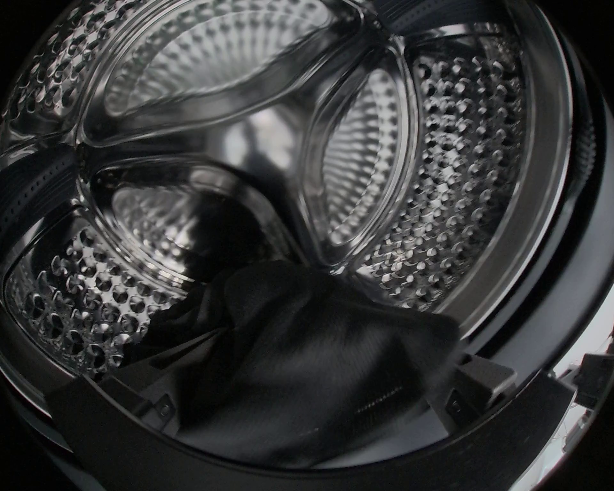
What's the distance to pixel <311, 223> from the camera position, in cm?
24.0
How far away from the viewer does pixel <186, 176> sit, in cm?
15.1
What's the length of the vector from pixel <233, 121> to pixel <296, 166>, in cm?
8.4
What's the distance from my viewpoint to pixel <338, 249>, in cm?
29.2
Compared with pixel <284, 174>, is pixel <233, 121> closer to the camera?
Yes.
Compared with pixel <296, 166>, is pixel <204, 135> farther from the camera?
No.
